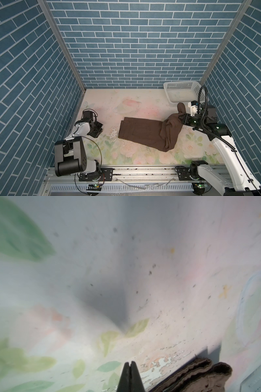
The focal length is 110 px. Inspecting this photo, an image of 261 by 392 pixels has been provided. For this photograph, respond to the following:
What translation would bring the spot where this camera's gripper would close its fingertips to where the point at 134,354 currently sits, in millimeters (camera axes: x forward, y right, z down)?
(41, 6, 12)

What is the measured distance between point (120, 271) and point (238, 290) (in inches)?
7.28

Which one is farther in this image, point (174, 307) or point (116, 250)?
point (174, 307)

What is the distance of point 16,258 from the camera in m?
0.063

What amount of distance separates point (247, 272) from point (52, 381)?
0.875 ft

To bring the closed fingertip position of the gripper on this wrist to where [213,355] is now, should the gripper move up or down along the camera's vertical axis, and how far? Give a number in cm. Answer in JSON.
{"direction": "down", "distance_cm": 6.7}

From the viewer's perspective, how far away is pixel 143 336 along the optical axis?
4.93 inches

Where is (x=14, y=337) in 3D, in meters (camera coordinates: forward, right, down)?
(0.075, -0.083, 0.028)

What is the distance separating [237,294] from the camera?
0.170 meters

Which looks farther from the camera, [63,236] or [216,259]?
[216,259]

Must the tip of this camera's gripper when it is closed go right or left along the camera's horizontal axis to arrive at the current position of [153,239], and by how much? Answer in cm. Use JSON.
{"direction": "right", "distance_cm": 2.0}

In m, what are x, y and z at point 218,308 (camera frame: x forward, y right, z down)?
(0.163, 0.130, 0.020)

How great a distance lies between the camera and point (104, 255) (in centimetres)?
8.0

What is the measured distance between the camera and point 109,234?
76 millimetres

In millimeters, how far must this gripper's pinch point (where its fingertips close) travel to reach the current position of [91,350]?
40

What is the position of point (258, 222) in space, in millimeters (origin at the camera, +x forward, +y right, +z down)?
(126, 137, -72)

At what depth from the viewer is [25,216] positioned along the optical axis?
5.9 centimetres

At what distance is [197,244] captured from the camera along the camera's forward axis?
0.107 meters

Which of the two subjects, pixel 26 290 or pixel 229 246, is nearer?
pixel 26 290

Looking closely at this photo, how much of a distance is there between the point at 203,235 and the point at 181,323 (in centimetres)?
9.5

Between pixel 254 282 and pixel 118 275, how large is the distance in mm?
218

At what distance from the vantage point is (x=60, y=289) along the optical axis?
77mm

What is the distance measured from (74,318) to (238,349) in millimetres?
391

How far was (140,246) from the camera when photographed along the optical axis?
0.087 m

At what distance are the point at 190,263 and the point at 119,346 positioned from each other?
0.110m
